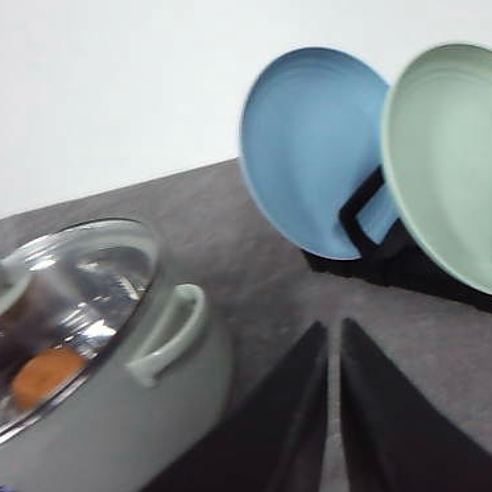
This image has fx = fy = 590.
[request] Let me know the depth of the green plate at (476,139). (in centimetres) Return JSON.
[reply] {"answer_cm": 47.8}
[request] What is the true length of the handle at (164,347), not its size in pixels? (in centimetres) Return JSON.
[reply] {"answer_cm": 7.2}
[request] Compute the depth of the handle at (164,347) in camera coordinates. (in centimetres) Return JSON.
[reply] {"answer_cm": 37.9}
